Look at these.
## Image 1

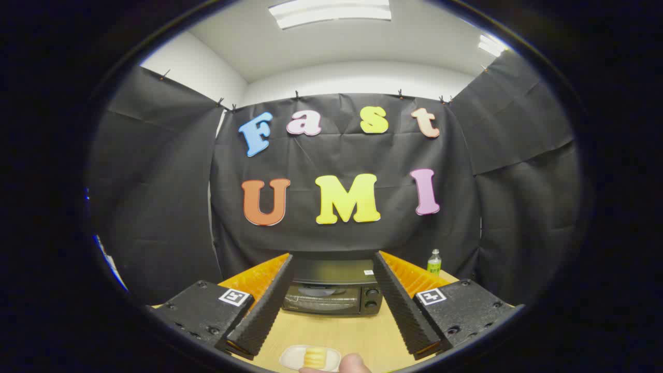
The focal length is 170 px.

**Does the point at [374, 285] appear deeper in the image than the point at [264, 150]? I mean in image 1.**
No

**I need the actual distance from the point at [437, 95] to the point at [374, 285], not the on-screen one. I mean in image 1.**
roughly 1.788 meters

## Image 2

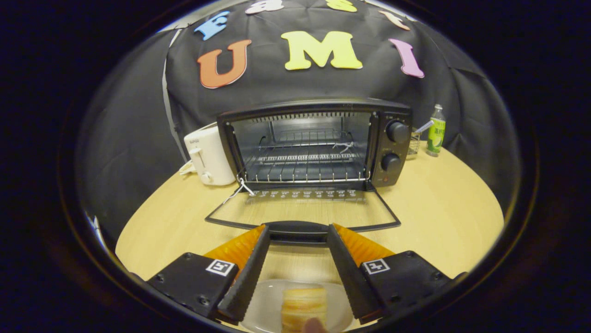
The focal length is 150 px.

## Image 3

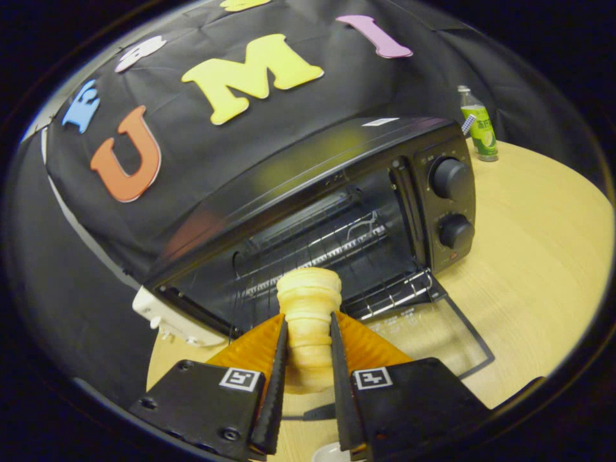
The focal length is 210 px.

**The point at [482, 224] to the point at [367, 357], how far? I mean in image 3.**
Close to 0.279 meters.

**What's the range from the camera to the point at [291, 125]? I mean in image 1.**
1.073 meters.

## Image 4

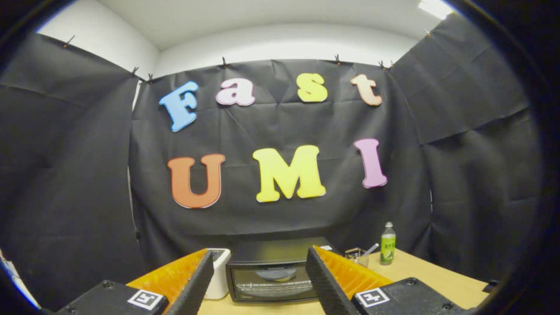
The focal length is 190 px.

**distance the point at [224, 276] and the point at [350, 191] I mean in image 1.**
It's about 1.055 meters.

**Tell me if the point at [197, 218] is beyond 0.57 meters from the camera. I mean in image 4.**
Yes

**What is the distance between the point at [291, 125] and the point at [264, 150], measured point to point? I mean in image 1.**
Approximately 0.286 meters.

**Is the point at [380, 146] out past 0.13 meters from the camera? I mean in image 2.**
Yes

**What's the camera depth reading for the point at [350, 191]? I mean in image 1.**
I'd estimate 0.943 meters.

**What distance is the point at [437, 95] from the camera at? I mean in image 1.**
The depth is 1.148 meters.

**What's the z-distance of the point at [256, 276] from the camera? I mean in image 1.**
0.099 meters.

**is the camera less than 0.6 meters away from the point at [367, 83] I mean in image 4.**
No

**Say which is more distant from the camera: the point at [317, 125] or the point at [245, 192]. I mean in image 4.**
The point at [317, 125], it's more distant.

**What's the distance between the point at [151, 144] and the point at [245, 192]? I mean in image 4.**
Around 0.664 meters.

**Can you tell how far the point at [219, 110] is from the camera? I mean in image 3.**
I'd say 0.438 meters.

